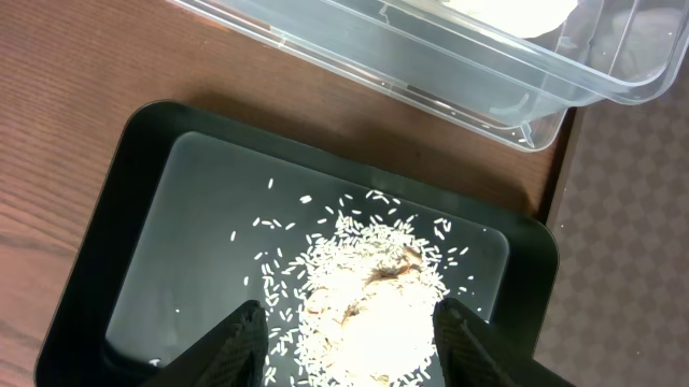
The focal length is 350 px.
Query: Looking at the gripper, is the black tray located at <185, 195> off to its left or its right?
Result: Left
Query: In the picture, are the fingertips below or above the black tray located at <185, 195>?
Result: Below
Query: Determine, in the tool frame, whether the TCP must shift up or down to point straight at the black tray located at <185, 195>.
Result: Down
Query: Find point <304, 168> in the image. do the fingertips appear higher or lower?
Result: Lower
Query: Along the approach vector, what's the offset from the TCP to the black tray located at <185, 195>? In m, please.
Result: Approximately 0.143 metres
